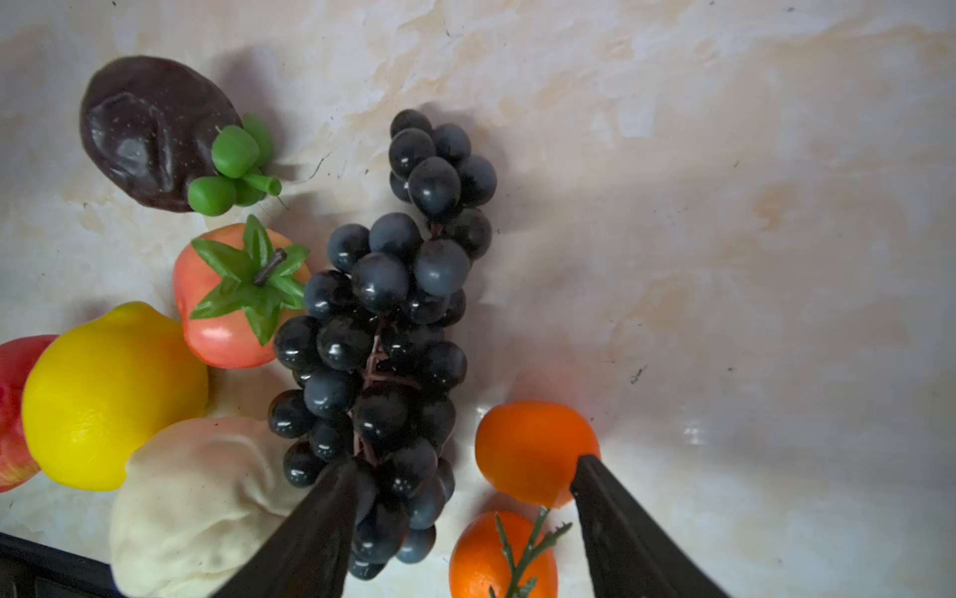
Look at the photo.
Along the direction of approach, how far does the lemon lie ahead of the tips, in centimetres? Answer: That'd be 5.4 cm.
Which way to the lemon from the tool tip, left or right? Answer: I'm going with left.
